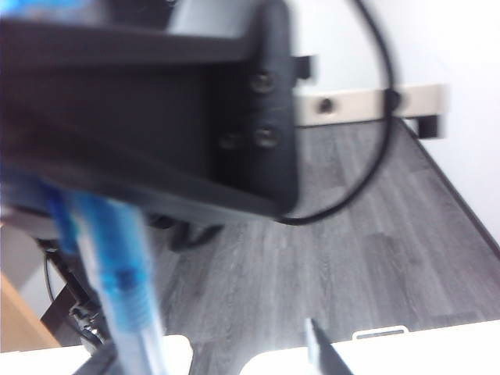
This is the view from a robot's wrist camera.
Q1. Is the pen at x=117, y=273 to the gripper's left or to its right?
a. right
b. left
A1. b. left

